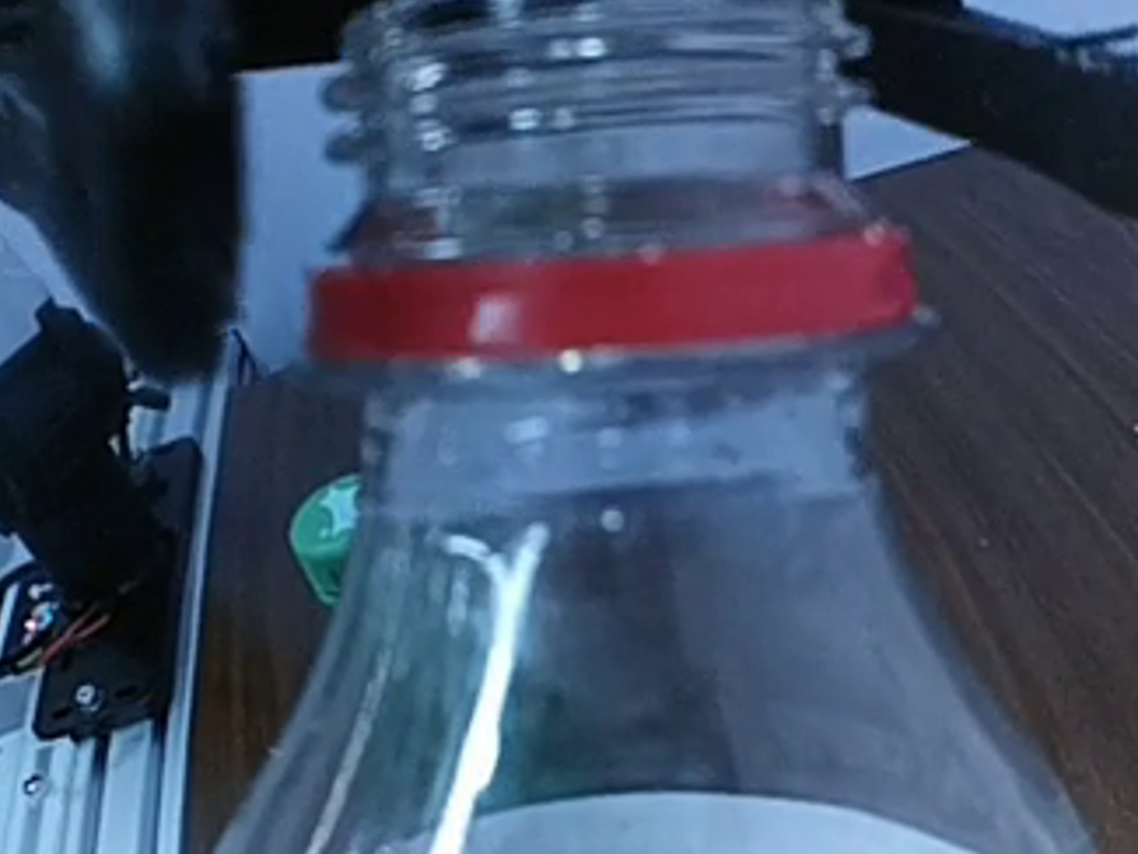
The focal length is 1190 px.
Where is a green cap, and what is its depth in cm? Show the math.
Pixel: (309, 540)
Opposite edges: (323, 488), (323, 603)
Apparent size = 603 − 488 = 115 px
True size ≈ 2.7 cm
Depth = focal length × true size / apparent size = 1190 × 2.7 / 115 = 27.9 cm
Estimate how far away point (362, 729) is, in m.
0.064
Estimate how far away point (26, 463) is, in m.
0.446
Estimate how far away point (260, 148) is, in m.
0.650
